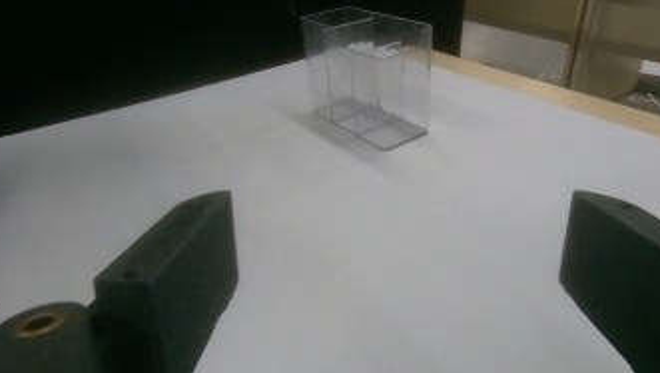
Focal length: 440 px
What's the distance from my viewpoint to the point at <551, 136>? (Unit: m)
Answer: 0.389 m
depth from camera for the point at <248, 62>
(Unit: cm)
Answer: 102.0 cm
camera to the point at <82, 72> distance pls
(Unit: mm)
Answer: 898 mm
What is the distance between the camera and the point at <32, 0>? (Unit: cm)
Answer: 81.2 cm
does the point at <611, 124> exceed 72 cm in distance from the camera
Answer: no
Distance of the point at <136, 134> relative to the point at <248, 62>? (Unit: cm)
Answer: 59.8 cm
